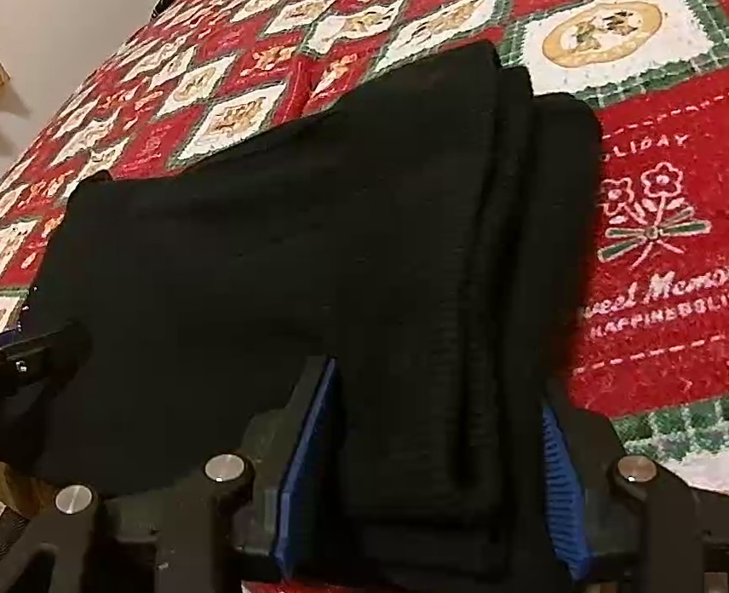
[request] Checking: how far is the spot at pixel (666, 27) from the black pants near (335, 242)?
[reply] 5.6 in
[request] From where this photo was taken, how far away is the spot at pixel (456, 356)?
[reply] 4.2 in
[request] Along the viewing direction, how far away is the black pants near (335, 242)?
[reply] 5.6 in
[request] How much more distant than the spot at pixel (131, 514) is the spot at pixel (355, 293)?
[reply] 2.2 in
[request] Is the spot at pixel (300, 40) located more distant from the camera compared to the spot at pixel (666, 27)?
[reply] yes
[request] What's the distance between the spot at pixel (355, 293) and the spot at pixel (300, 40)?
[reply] 14.8 in
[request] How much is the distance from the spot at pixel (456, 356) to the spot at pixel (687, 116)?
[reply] 3.8 in
